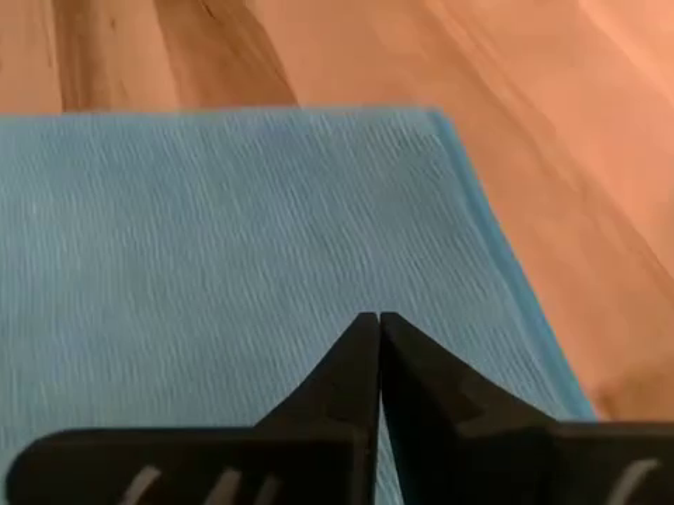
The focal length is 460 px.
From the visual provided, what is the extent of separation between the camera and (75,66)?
0.624 feet

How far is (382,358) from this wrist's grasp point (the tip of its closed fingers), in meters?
0.024

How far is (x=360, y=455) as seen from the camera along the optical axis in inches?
1.44

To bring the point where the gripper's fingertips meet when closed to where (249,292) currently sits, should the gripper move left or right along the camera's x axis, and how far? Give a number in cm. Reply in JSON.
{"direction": "left", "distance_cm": 3.8}

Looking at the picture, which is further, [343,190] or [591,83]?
[591,83]

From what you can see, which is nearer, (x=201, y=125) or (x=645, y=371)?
(x=645, y=371)

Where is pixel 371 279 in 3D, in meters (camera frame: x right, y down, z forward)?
(0.011, 0.009, 0.144)

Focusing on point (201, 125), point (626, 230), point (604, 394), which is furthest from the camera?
point (201, 125)

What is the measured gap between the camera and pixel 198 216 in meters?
0.156

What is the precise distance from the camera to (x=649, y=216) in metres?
0.153

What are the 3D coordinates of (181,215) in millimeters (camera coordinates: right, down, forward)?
(-53, -13, 156)

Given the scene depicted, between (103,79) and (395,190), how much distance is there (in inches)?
5.10

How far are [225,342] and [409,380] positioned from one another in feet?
0.247

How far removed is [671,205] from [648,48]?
0.080 metres

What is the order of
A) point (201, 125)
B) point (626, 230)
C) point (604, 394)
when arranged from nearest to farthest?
1. point (604, 394)
2. point (626, 230)
3. point (201, 125)

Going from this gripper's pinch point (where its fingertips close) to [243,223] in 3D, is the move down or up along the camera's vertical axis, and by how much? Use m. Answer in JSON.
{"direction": "up", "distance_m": 0.028}

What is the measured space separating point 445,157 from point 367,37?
0.232 feet

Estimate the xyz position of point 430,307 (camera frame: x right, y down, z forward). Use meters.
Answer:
(0.028, 0.017, 0.140)

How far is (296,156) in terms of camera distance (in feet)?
0.547

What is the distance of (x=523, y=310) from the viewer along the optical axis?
0.139m

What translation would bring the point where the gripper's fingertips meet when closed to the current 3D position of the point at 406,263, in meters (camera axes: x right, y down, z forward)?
(0.012, -0.015, 0.038)

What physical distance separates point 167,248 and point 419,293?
0.083 metres

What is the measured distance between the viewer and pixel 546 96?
7.04 inches

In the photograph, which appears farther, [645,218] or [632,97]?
[632,97]

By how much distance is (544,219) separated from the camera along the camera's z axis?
0.153 m

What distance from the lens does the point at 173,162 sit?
166mm

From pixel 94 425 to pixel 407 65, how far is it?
0.170 meters
